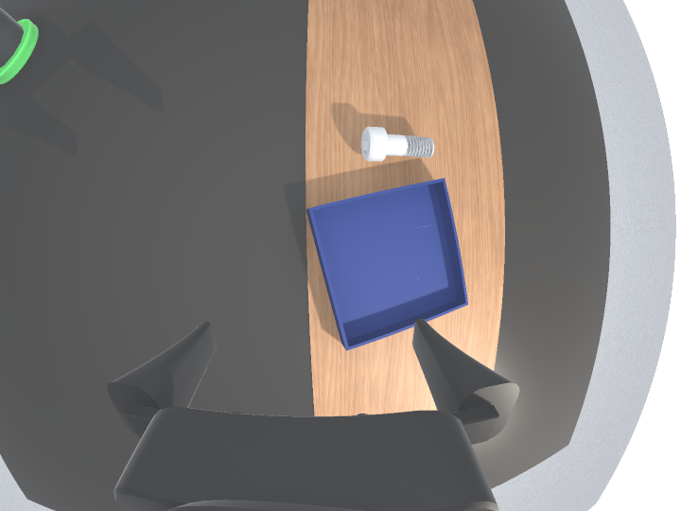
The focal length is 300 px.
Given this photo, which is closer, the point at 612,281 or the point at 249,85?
the point at 249,85

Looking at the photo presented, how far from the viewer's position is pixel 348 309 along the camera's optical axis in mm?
270

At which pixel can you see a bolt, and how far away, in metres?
[393,145], 0.245 metres

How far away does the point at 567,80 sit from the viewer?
329 mm

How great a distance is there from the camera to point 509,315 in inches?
12.64

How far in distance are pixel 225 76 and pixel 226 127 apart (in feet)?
0.176

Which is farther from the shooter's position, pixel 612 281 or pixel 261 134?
pixel 612 281

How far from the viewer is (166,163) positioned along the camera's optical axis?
0.227 meters

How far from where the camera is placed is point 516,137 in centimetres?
30.6

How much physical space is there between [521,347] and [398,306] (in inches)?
7.96

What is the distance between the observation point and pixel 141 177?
222 millimetres

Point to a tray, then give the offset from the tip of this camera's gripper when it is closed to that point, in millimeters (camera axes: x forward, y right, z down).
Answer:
(389, 260), offset (140, 58, -33)

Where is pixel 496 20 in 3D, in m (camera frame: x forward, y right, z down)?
(0.292, 0.219, -0.331)

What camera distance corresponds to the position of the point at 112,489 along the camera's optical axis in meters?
0.225

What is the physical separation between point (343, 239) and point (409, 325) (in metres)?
0.099

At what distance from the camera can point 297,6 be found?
0.779 ft

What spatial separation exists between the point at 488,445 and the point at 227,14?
2.060 feet

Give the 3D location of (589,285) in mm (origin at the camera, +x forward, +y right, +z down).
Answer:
(363, 397, 47)
